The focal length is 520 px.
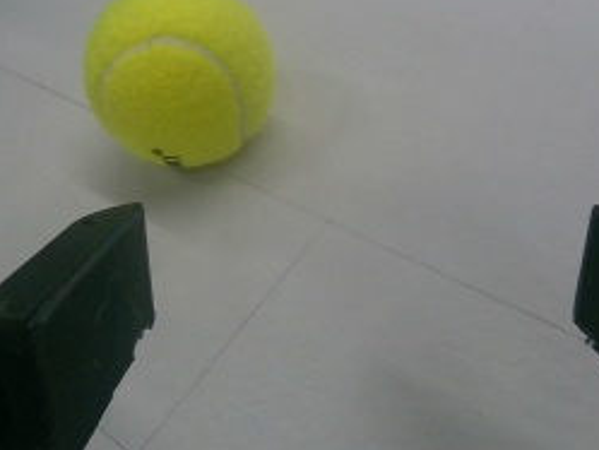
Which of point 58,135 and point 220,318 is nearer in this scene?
point 220,318

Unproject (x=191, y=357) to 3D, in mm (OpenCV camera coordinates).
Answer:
(-32, 39, 157)

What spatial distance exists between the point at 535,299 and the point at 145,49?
0.140 m

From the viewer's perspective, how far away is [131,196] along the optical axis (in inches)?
7.96

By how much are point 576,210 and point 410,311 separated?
69 mm

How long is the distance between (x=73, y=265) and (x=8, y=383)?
1.7 centimetres

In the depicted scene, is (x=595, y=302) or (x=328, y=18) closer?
(x=595, y=302)

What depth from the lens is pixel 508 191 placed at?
7.11 inches

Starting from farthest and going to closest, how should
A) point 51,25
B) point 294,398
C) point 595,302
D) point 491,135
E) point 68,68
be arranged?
point 51,25, point 68,68, point 491,135, point 294,398, point 595,302

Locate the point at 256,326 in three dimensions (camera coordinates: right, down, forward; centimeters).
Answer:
(-1.3, 3.1, 16.1)

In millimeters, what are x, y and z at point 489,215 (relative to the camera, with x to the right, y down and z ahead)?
(65, -3, 175)

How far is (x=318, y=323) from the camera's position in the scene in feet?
0.521

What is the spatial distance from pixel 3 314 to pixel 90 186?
0.155 metres

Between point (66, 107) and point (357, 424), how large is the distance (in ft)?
0.637

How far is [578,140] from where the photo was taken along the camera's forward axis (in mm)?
191

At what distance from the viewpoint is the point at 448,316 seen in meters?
0.155

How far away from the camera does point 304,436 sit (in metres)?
0.139

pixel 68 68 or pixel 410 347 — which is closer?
pixel 410 347

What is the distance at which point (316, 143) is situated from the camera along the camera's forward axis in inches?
8.18

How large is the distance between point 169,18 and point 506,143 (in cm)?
12.8

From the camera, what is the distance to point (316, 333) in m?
0.157

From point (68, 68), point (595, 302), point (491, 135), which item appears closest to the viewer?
point (595, 302)

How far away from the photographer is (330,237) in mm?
178
